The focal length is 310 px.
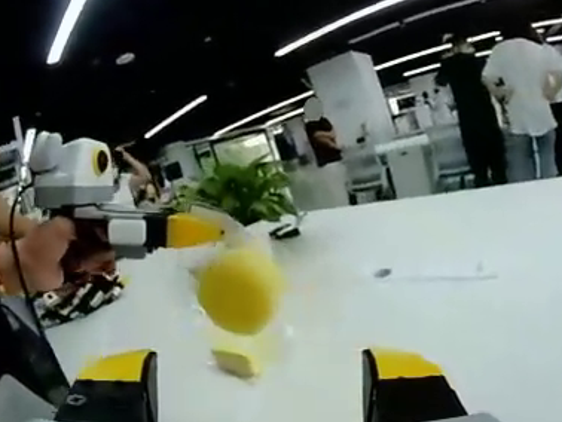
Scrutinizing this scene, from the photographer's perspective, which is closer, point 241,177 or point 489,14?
point 241,177

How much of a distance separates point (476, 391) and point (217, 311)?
1.010 feet

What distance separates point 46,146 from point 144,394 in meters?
0.25

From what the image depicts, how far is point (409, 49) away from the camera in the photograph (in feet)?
17.36

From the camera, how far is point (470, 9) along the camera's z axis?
394.9cm

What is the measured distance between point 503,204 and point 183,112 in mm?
5262

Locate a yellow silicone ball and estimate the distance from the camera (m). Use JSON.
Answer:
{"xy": [240, 290], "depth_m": 0.260}

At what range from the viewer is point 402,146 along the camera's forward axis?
123.08 inches

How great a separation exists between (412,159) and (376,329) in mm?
2985

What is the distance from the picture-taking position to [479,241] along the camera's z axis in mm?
611

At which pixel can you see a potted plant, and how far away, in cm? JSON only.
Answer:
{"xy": [244, 189], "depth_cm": 90.3}

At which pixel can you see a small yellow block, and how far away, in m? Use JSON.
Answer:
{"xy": [238, 361], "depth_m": 0.438}

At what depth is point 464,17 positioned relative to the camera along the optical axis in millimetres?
4282

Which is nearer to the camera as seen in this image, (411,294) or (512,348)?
(512,348)

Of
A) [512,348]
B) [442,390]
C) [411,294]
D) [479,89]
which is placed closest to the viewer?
[442,390]

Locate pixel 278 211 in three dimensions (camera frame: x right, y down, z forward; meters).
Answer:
(-0.007, 0.002, 0.947)

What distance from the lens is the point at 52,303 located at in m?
1.00

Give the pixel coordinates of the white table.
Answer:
(525,312)

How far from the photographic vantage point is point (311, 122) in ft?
10.77

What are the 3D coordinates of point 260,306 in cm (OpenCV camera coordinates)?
(-1.7, 8.3, 26.2)

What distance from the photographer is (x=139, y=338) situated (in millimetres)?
659
